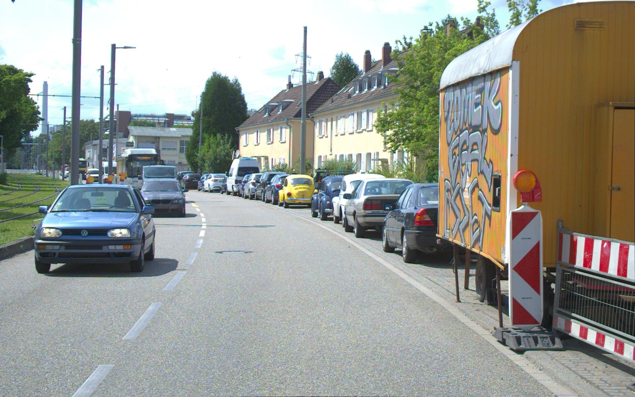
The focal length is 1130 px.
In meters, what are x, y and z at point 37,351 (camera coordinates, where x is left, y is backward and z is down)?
(2.38, -9.70, 1.33)

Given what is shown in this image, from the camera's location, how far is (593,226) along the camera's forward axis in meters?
10.2

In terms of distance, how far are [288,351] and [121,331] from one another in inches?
75.1

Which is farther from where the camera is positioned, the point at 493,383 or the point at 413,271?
the point at 413,271

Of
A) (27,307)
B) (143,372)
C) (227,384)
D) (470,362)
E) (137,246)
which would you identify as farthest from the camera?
(137,246)

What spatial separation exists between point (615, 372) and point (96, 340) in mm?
4605

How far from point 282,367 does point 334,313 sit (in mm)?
3519

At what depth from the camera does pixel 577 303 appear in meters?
10.9

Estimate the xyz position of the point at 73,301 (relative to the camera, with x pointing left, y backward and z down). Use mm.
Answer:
(2888, -13544, 1265)

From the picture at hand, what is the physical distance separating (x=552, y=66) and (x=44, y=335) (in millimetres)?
5303

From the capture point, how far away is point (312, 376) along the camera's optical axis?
8728 mm

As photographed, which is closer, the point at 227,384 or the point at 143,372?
the point at 227,384

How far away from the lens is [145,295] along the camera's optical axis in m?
14.2

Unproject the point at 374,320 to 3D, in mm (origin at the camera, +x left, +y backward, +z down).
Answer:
(-615, -11846, 1310)

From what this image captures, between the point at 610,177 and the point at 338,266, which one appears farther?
the point at 338,266

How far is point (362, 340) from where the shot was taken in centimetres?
1047

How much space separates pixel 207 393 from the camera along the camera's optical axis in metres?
8.02

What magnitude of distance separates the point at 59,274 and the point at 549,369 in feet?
30.7

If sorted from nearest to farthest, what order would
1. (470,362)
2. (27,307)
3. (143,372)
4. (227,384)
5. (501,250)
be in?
(227,384) → (143,372) → (470,362) → (501,250) → (27,307)

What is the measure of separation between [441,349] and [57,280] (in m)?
7.78

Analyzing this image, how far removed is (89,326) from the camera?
1132 centimetres

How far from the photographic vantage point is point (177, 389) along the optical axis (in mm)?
8089

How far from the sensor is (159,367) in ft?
29.3
